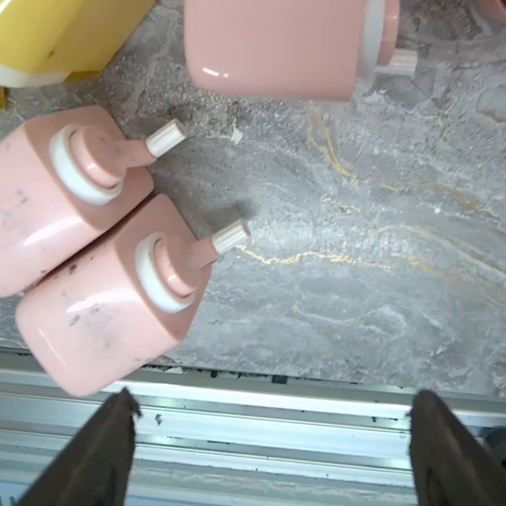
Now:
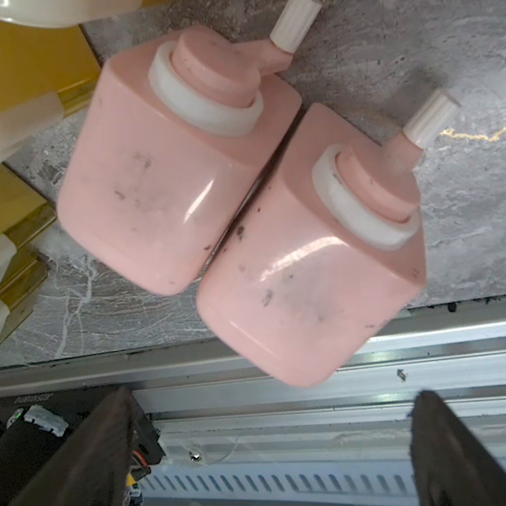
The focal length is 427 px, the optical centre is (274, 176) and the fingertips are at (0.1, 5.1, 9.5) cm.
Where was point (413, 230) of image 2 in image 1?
[187, 305]
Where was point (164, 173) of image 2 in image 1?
[34, 210]
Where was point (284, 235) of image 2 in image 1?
[102, 281]
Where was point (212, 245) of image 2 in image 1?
[47, 270]
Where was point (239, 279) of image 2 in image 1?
[58, 301]
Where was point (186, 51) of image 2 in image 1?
[82, 141]
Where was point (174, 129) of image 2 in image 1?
[52, 185]
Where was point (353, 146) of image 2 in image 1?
[170, 239]
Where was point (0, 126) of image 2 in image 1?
out of view
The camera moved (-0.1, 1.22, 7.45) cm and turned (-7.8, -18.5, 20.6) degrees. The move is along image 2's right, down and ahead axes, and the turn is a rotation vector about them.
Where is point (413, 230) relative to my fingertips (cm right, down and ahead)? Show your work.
Match in image 1: (187, 305)
Lens distortion: small, but non-square pixels can throw off triangulation
Estimated depth: about 12.5 cm
Right of the camera = (x - centre x) * depth / focal length = (413 - 274) * 12.5 / 427 = 4.1 cm
Down from the camera = (y - centre y) * depth / focal length = (230 - 176) * 12.5 / 427 = 1.6 cm
Offset = (right, down, depth) - fingertips = (4.1, 1.6, 12.5) - (0.1, 5.1, 9.5) = (4.0, -3.5, 3.0) cm
Between the fingers? no
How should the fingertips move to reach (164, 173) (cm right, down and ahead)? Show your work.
Match in image 1: (34, 210)
Lens distortion: small
Corrected for the turn = (34, 210) rotated by (7.8, 18.5, -20.6) degrees = (205, 202)
Shift in x = 205 - 164 = 41 px
Pixels from centre = 205 - 274 = -69 px
Depth = (focal length * move right - pixels from centre * move ahead) / shift = (427 * (-0.1) - (-69) * 7.45) / 41 = (-42.7 - (-514.05)) / 41 = 471.35 / 41 = 11.5 cm
Right of the camera = (x - centre x) * depth / focal length = (164 - 274) * 11.5 / 427 = -3.0 cm
Down from the camera = (y - centre y) * depth / focal length = (173 - 176) * 11.5 / 427 = -0.1 cm
Offset = (right, down, depth) - fingertips = (-3.0, -0.1, 11.5) - (0.1, 5.1, 9.5) = (-3.1, -5.2, 2.0) cm
Between the fingers? no
